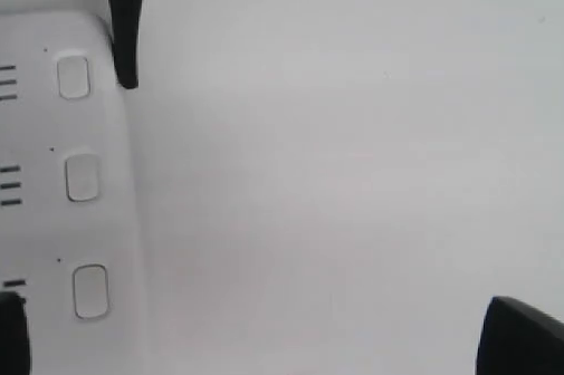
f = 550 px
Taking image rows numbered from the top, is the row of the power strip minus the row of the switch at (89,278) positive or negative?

negative

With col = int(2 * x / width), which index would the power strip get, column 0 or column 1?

column 0

